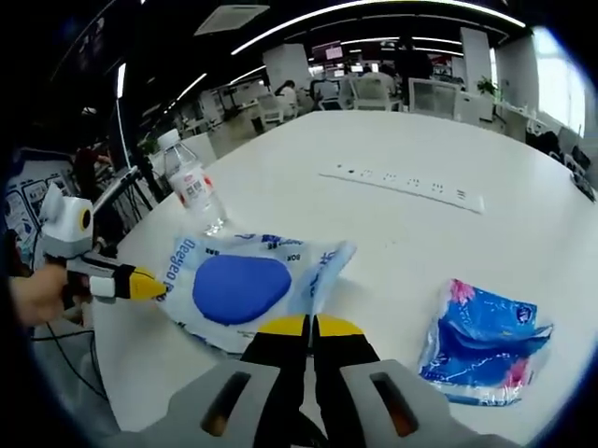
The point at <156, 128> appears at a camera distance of 140 inches.
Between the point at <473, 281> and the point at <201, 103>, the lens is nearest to the point at <473, 281>.
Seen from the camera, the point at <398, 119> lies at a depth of 22 inches.
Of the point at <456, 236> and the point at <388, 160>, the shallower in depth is the point at <456, 236>.
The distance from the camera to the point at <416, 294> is 6 inches.
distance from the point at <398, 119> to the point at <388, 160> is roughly 14 inches
